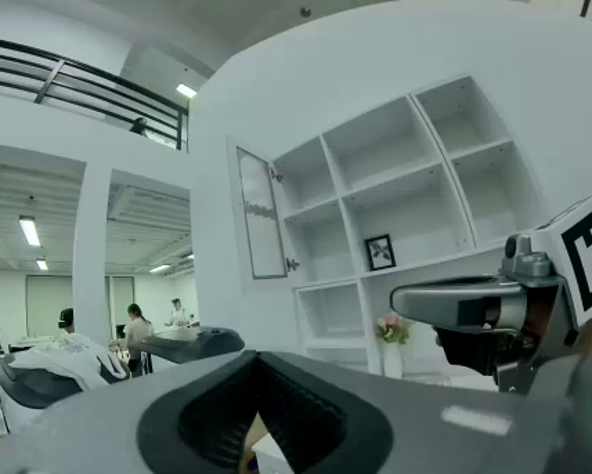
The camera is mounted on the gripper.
Q: Depth estimate for the spot at (96, 136), please. Measure in m. Leave out the unit.
A: 1.10
Q: Compute the depth of the spot at (245, 118) in camera coordinates. Measure in m. Leave out the unit.
A: 1.52
Q: Determine the additional camera distance of the spot at (151, 292) over the spot at (125, 212). Measure in m. Leave out the unit.
A: 2.62
